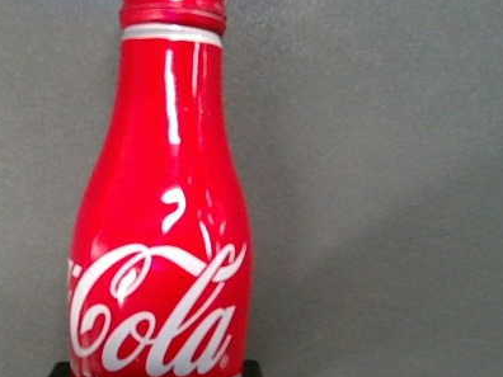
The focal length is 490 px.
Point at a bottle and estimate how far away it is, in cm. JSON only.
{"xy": [159, 267], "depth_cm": 11.3}
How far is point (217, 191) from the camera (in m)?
0.118
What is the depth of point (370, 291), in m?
0.168
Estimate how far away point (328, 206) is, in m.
0.164
